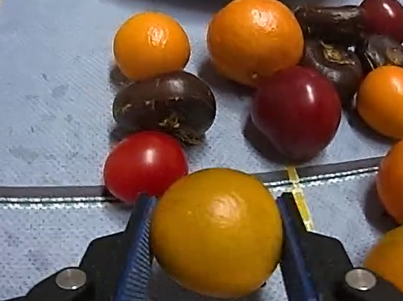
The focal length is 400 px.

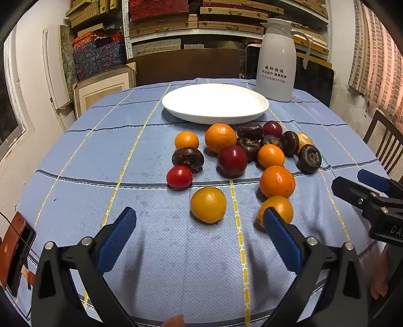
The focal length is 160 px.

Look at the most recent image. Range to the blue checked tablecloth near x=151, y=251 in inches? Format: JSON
{"value_in": 5.3}
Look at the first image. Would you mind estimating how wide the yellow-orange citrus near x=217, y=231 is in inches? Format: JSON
{"value_in": 1.4}
